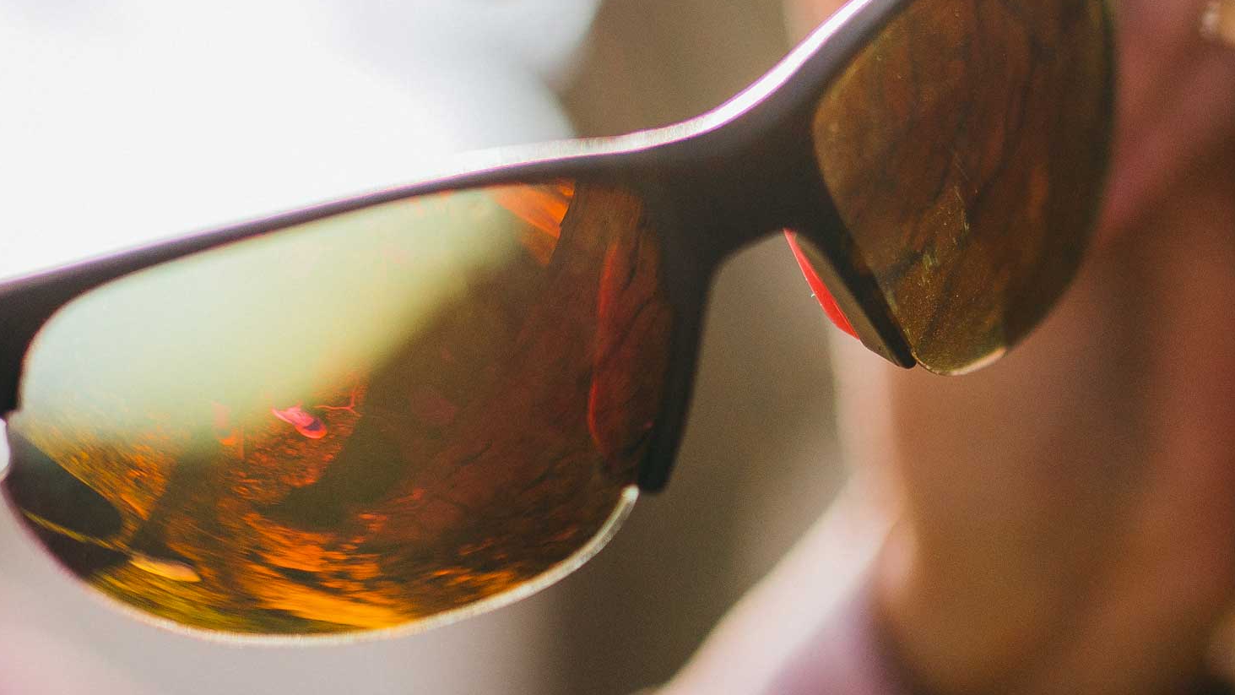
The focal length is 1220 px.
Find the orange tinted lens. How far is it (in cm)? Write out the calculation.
Pixel: (349, 410)
Edges: (10, 496), (668, 329)
Apparent size = √((668 - 10)² + (496 - 329)²) = 679 px
Actual size ≈ 6.3 cm
Depth = focal length × actual size / apparent size = 1220 × 6.3 / 679 = 11.3 cm
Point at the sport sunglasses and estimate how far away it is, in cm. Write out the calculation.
Pixel: (520, 306)
Edges: (13, 498), (1107, 73)
Apparent size = √((1107 - 13)² + (498 - 73)²) = 1174 px
Actual size ≈ 11.0 cm
Depth = focal length × actual size / apparent size = 1220 × 11.0 / 1174 = 11.4 cm
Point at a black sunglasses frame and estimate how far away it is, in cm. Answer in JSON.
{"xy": [670, 184], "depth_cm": 11.3}
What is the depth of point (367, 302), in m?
0.110
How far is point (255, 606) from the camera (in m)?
0.117
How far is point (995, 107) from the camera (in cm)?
12.5
